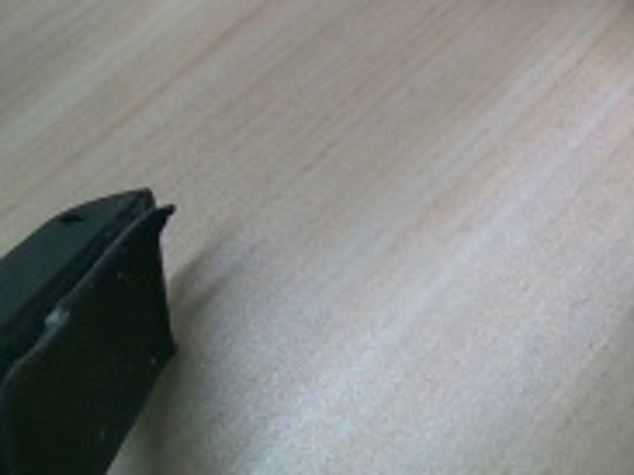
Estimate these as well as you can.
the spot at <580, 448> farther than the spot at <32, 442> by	2.6 centimetres
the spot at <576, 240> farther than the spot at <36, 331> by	3.7 centimetres
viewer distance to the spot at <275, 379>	10.2 centimetres
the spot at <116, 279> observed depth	7.9 centimetres
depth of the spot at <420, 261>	10.6 centimetres
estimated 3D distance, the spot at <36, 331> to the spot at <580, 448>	6.5 centimetres
